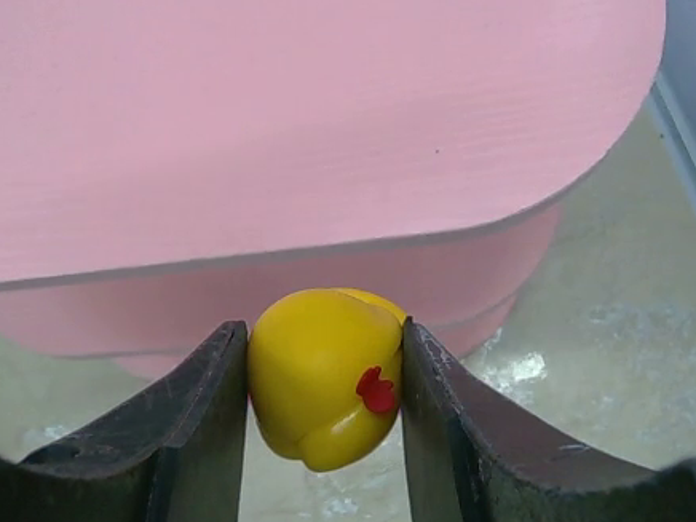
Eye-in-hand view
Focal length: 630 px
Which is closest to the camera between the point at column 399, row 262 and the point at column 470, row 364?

The point at column 399, row 262

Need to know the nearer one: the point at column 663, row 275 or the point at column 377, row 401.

The point at column 377, row 401

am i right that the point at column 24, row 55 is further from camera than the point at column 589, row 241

No

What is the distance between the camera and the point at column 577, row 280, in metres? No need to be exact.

0.56 m

